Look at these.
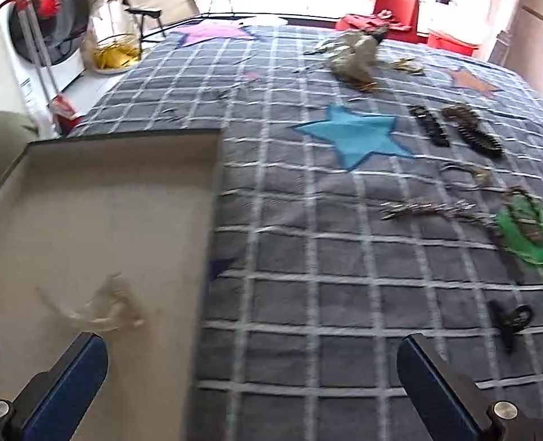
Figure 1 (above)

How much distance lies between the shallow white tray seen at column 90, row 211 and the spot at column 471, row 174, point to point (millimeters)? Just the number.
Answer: 370
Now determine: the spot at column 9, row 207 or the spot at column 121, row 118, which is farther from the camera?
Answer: spot at column 121, row 118
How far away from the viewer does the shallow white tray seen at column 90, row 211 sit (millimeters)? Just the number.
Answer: 264
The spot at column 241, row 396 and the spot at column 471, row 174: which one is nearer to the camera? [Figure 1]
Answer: spot at column 241, row 396
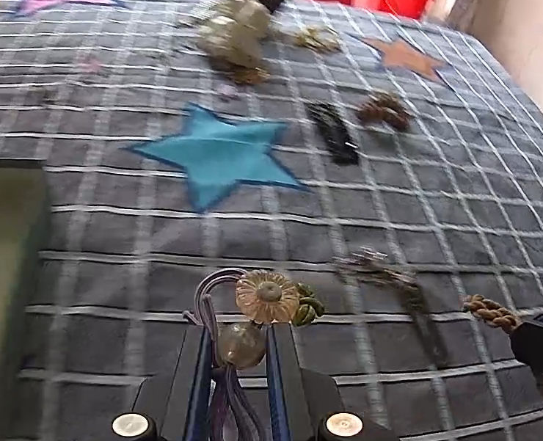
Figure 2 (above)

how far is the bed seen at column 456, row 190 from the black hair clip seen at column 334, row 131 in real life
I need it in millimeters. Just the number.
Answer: 119
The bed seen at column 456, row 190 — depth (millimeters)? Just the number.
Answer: 376
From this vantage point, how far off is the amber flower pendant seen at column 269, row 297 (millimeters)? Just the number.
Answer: 133
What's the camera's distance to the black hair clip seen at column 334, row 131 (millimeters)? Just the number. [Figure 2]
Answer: 390
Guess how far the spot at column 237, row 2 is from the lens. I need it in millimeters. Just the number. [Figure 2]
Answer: 455
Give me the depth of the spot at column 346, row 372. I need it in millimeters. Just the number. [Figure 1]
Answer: 189
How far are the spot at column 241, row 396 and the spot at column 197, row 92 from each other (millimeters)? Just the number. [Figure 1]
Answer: 358
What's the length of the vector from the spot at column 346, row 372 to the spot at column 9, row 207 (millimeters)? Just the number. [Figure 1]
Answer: 309
